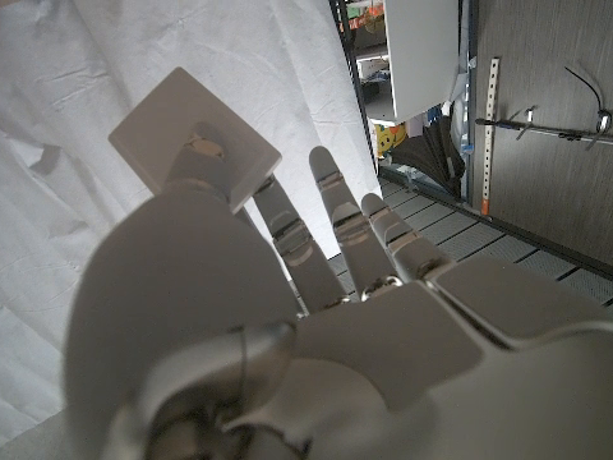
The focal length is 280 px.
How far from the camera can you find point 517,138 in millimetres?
1825

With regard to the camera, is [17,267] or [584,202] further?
[584,202]

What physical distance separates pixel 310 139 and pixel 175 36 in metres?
0.414

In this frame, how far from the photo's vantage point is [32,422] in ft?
2.774

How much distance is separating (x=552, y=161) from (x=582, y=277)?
646 mm

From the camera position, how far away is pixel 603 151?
1.518m

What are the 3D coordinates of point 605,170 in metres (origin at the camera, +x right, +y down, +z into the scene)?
(1.479, -0.268, 1.544)

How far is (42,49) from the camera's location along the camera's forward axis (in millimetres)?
564

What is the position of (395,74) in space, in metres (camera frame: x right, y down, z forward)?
(0.514, -0.838, 1.747)

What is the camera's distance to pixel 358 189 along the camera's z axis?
993 millimetres

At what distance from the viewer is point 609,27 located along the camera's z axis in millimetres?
1303

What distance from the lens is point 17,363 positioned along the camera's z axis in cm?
75.8

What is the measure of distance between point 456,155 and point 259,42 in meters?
1.985

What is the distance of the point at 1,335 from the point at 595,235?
8.726 feet

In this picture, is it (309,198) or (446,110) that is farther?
(446,110)

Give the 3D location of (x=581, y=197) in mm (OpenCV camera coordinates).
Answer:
(1501, -161, 1690)

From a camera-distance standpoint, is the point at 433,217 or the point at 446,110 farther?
the point at 433,217

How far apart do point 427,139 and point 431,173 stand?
0.270 meters

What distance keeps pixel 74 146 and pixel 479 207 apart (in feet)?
8.240

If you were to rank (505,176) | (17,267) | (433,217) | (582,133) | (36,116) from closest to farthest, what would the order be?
(36,116), (17,267), (582,133), (505,176), (433,217)

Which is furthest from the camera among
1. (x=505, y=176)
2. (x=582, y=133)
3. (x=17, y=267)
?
(x=505, y=176)

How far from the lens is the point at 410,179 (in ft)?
9.332

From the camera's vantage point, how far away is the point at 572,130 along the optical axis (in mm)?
1575
